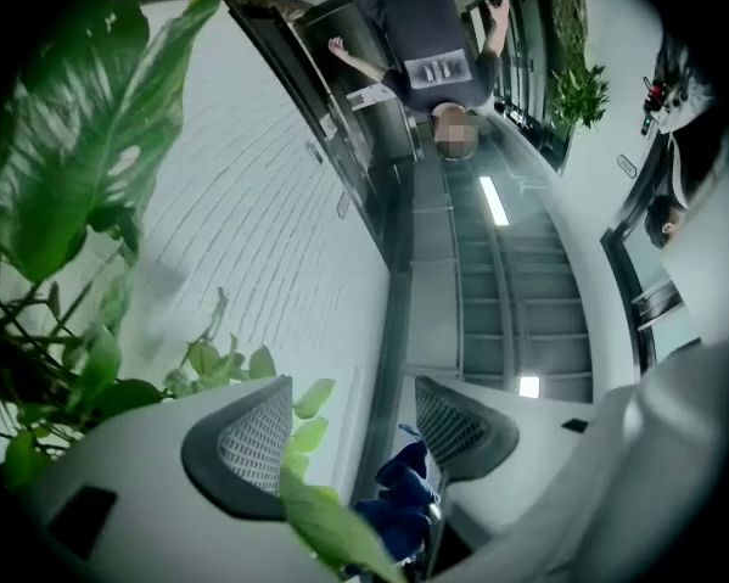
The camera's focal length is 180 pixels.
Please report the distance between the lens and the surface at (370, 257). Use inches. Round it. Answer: 81 inches
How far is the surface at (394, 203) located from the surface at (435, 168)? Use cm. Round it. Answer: 108 centimeters
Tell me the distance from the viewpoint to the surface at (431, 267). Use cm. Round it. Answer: 229 centimeters
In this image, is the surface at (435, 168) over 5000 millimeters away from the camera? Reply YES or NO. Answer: NO
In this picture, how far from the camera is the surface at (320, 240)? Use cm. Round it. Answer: 123 centimeters
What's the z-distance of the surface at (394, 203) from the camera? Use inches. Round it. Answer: 131 inches
